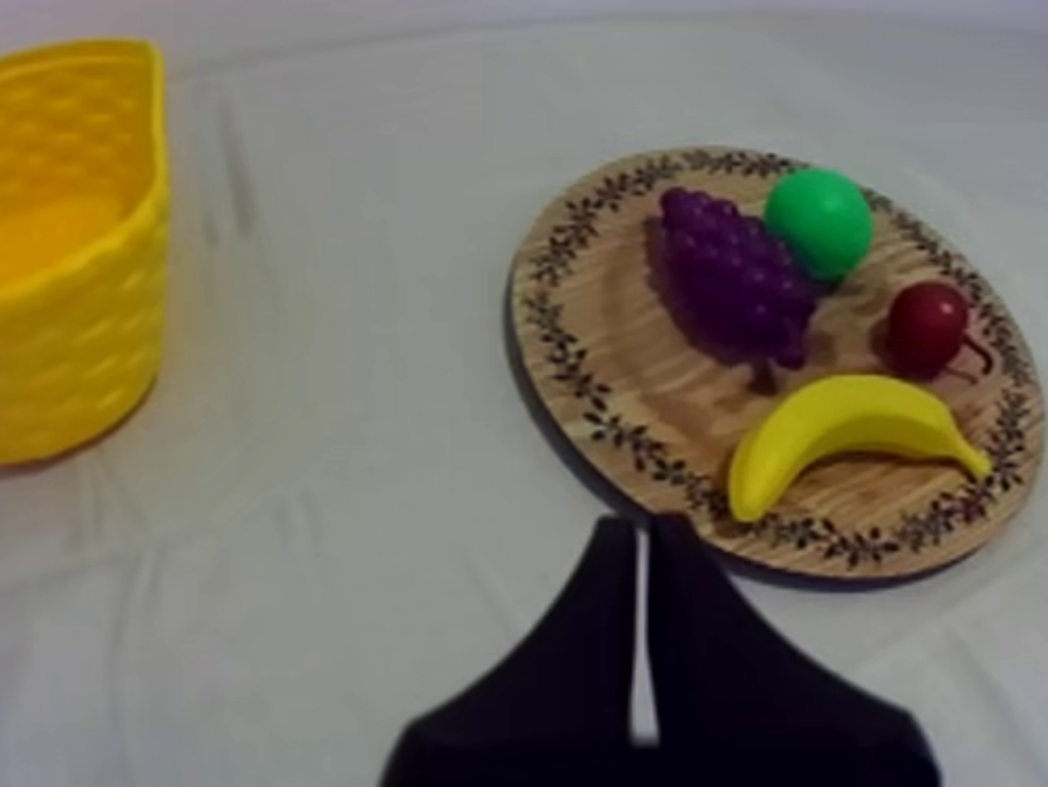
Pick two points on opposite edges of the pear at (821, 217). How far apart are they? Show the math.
Real size ≈ 6.8 cm
Edge pixels: (786, 177), (860, 262)
Size in the image = sqrt((860 - 786)^2 + (262 - 177)^2) = 113 px
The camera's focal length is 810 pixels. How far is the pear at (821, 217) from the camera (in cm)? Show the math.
Depth = focal length * real size / size in the image = 810 * 6.8 / 113 = 48.7 cm
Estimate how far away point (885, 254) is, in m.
0.529
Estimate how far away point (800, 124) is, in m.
0.641
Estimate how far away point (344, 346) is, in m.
0.407
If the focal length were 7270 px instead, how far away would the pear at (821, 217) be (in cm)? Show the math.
Depth = focal length * real size / size in the image = 7270 * 6.8 / 113 = 437.5 cm
